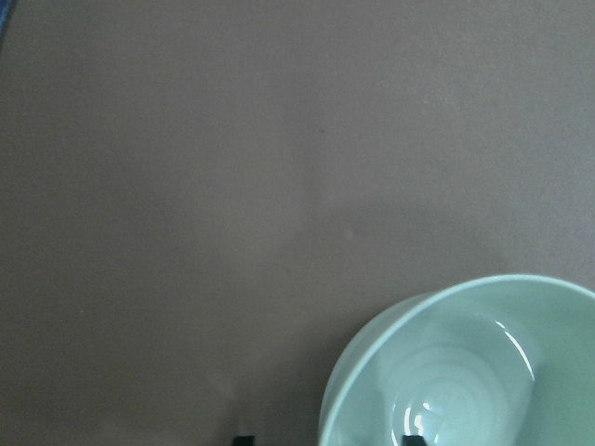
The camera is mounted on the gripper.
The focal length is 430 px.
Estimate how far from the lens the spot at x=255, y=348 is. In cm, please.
15.2 cm
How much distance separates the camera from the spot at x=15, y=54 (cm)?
14.3 cm
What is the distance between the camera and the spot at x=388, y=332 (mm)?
145 mm
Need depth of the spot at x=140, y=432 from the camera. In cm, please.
14.5 cm
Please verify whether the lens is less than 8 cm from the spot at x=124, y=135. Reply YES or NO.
NO
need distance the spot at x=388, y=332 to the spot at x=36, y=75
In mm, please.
146 mm
